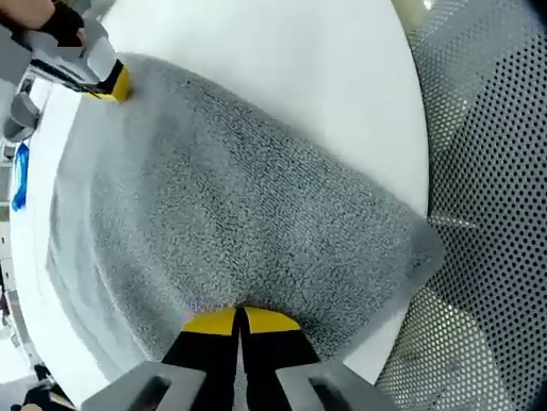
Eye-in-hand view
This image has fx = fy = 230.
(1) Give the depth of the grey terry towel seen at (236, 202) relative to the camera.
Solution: Estimated at 11.2 cm.
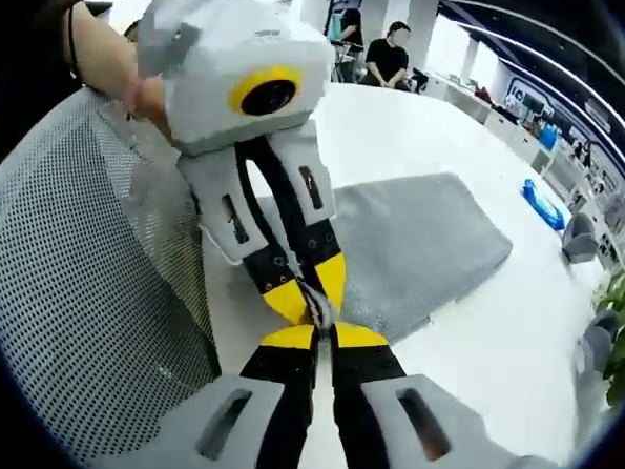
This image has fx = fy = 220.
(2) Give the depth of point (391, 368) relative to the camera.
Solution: Estimated at 6.3 cm.
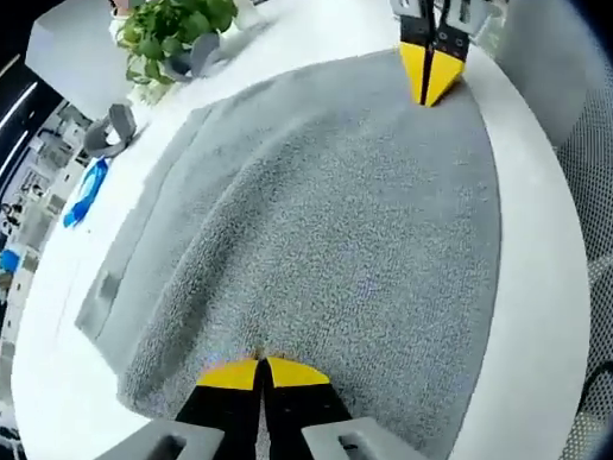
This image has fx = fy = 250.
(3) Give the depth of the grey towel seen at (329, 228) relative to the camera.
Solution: Estimated at 13.7 cm.
